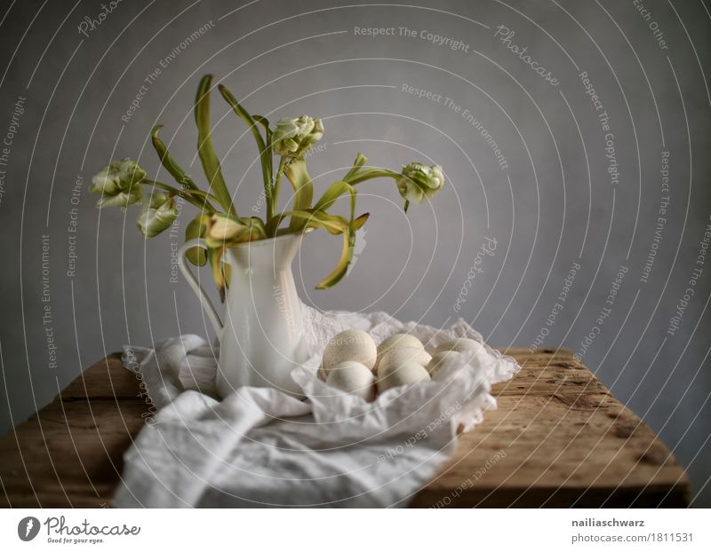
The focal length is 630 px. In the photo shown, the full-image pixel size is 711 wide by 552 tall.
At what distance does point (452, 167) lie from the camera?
124 centimetres

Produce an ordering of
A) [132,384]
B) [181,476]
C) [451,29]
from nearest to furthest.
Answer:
[181,476], [132,384], [451,29]

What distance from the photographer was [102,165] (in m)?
1.20

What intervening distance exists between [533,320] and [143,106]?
0.89m

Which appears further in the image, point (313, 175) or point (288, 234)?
point (313, 175)

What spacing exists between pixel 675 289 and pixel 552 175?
0.33 meters

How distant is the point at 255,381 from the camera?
611mm

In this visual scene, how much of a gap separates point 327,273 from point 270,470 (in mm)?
794

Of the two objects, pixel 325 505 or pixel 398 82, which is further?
pixel 398 82

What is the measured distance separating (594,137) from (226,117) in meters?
0.71

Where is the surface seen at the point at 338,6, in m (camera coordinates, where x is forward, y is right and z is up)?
(1.09, -0.03, 0.47)

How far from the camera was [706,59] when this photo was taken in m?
1.14

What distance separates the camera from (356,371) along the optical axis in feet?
1.93

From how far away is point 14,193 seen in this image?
1197 millimetres

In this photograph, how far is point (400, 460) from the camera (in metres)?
0.52

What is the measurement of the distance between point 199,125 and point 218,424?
280 millimetres

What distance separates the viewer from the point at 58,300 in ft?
4.12

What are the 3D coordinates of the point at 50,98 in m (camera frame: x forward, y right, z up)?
(1.17, -0.56, 0.33)

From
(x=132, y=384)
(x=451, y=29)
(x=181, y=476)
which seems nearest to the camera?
(x=181, y=476)

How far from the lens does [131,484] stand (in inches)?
20.0

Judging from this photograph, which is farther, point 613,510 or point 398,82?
point 398,82

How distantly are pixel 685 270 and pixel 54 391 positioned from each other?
50.2 inches

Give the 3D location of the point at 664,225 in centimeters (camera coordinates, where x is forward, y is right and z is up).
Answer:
(123, 60, 10)
